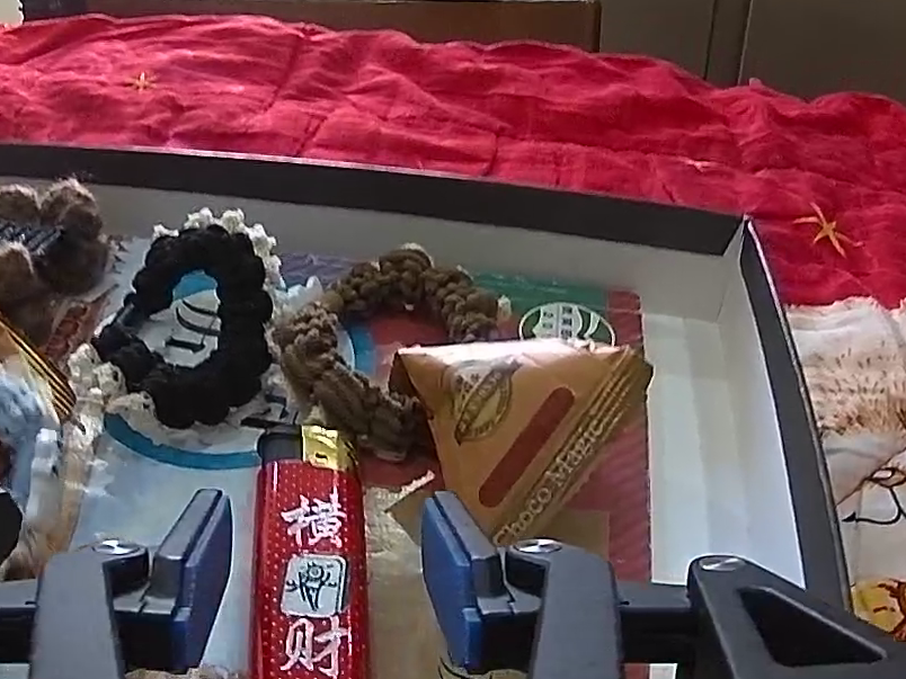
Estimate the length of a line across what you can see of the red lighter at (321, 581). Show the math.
Physical size ≈ 2.3 cm
Edge pixels: (254, 581), (365, 581)
Size in the image = 365 - 254 = 111 px
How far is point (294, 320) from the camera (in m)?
0.225
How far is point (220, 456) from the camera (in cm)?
21.5
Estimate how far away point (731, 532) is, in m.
0.181
